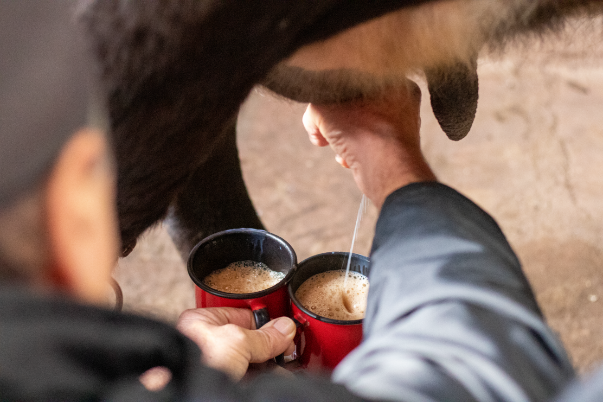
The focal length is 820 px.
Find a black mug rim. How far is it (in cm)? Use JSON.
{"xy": [241, 295], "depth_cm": 60.4}
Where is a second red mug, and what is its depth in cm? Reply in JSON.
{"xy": [319, 328], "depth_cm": 59.6}
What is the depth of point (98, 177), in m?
0.41
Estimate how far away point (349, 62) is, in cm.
55.7
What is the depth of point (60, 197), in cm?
39.4
